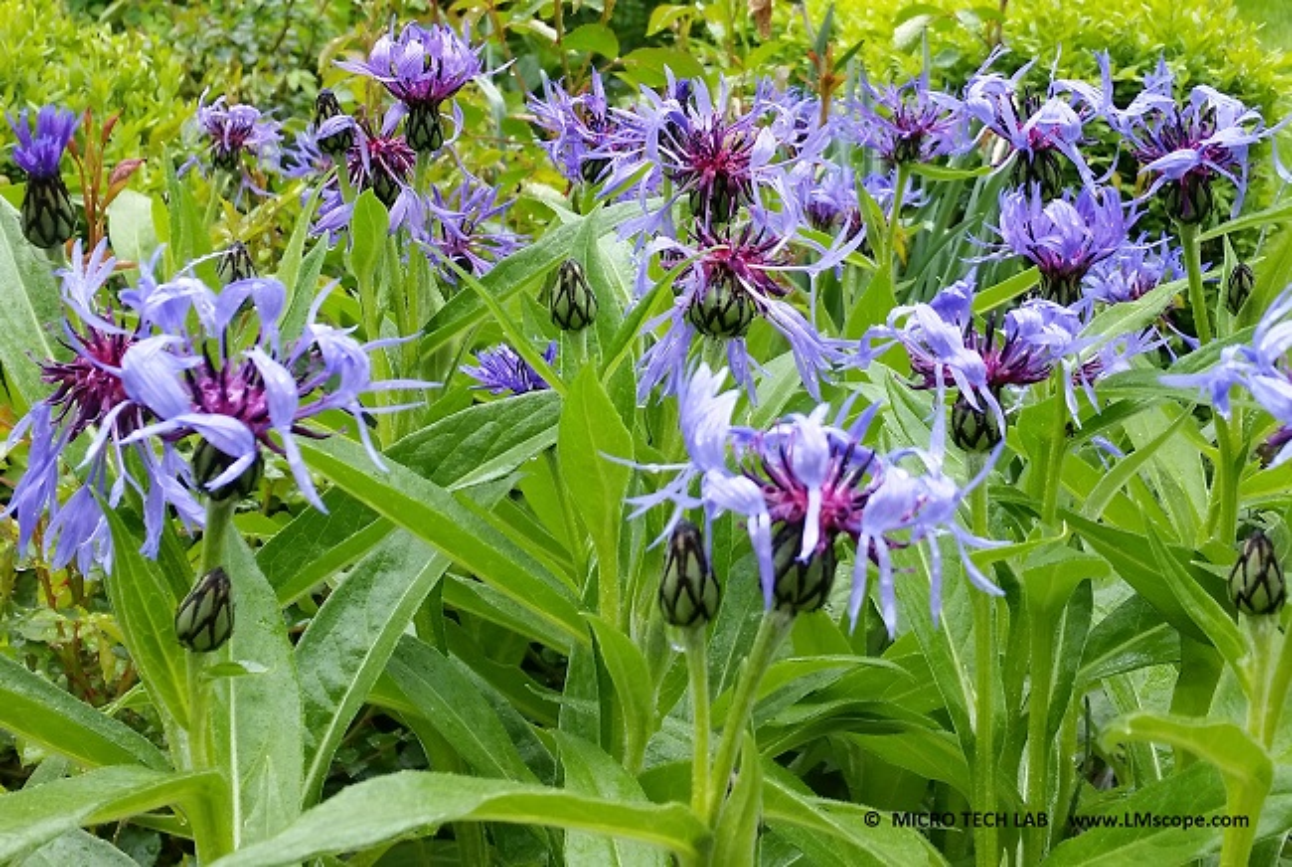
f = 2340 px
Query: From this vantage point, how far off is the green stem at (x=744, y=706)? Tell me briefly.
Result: Depth: 44.8 centimetres.
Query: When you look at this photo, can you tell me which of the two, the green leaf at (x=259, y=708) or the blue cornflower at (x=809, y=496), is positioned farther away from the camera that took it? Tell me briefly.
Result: the green leaf
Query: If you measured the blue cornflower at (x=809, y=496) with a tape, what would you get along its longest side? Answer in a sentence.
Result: It's 7.0 centimetres long.
